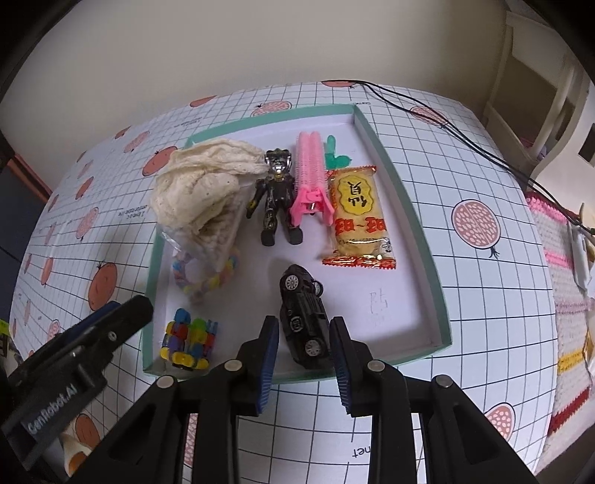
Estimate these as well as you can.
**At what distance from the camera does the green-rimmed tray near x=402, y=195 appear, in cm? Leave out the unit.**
17.9

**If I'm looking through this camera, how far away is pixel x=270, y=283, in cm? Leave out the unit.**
18.5

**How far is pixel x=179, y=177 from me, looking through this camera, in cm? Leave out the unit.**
16.8

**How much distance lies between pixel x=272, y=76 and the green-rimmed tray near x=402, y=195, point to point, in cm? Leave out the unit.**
41.5

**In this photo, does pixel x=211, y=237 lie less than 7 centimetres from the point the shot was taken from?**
No.

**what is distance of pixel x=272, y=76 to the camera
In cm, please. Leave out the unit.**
36.6

